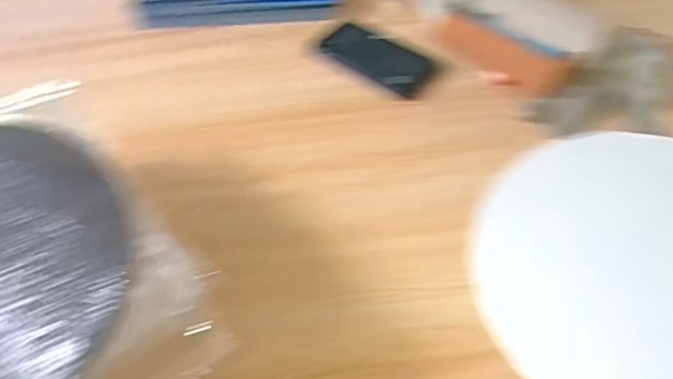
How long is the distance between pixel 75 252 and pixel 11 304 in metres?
0.048

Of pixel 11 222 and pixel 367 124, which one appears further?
pixel 367 124

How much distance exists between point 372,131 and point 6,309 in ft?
1.157

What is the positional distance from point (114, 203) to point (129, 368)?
0.423 feet

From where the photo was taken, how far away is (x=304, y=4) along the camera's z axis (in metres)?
0.663

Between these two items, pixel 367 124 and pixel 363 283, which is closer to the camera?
pixel 363 283

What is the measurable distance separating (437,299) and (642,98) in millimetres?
317

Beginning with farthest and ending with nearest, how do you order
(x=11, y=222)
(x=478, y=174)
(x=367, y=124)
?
(x=367, y=124)
(x=478, y=174)
(x=11, y=222)

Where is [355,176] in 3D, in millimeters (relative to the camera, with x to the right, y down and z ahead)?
(19, -13, 499)

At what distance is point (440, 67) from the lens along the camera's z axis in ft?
1.947

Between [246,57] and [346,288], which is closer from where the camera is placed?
[346,288]

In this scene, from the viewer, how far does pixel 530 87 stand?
0.547 meters

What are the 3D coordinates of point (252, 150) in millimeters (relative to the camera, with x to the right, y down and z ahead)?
(-83, -39, 499)

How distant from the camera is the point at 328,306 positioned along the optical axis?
1.360 ft

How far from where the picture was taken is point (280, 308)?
407mm

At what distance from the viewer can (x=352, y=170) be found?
1.649ft

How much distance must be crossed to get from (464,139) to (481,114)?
0.143ft

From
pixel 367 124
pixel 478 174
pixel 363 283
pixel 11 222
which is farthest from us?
pixel 367 124

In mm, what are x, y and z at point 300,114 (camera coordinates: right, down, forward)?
(-38, -79, 539)

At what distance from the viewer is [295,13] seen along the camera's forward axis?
2.166 feet

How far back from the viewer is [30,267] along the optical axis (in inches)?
13.37

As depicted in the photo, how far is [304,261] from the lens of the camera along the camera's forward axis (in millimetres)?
438

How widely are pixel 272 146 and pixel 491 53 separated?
27.9 centimetres
